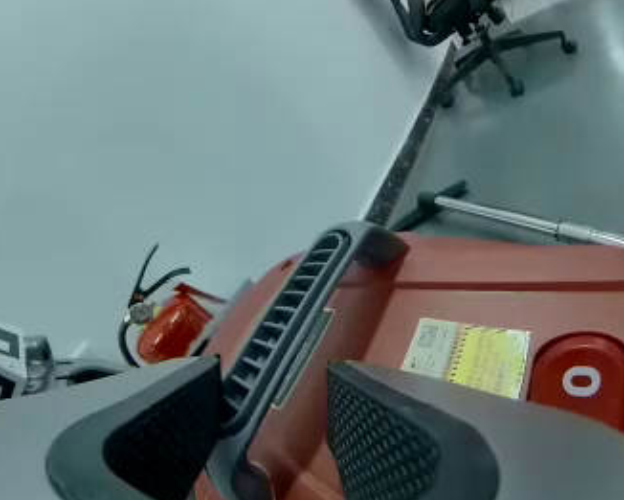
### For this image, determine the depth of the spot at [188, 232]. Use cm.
54.2 centimetres

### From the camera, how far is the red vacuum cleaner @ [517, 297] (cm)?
10.5 centimetres

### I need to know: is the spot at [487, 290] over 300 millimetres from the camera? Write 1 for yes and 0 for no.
0

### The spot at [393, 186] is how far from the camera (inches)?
38.4 inches

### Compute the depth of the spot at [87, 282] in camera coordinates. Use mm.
415 millimetres

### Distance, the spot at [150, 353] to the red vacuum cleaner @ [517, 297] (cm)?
46.4 centimetres

